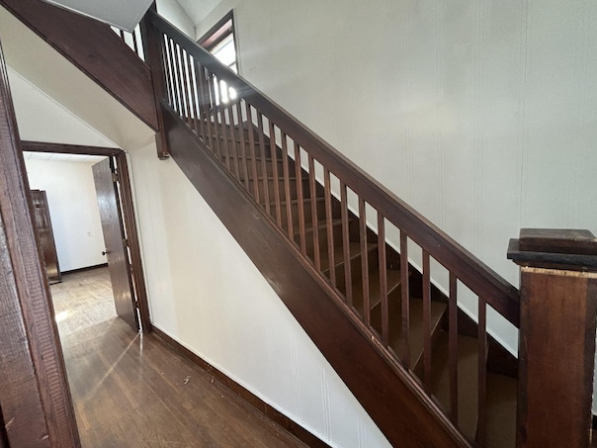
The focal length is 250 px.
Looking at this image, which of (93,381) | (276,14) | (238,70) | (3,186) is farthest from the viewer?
(238,70)

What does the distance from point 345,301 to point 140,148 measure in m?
2.52

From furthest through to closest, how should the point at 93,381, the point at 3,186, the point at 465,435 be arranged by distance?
the point at 93,381 > the point at 465,435 > the point at 3,186

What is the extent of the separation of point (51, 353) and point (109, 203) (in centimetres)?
311

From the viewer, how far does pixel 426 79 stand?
174cm

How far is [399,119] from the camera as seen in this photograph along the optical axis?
1.88 metres

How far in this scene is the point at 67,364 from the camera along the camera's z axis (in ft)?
7.67

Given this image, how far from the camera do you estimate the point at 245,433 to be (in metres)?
1.58

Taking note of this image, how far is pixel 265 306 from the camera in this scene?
1.59 metres

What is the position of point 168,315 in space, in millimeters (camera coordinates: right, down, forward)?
(-1385, 981, 2576)

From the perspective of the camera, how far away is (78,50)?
61.2 inches

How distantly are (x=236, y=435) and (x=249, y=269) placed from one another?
1.06m

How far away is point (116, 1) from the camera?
1300 millimetres

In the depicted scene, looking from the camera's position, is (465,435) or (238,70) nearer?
(465,435)

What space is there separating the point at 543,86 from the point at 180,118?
2.31 meters

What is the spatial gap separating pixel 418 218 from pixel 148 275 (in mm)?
2908

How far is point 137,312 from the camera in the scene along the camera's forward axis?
2906mm

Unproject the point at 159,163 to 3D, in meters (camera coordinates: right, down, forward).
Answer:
(-1.31, -0.56, 2.29)

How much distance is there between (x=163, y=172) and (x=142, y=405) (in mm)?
1896

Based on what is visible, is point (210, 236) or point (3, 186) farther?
point (210, 236)

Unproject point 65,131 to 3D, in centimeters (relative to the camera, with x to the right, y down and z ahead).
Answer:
(-216, -86, 224)

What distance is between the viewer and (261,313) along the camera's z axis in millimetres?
1630

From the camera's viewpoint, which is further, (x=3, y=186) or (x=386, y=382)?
(x=386, y=382)
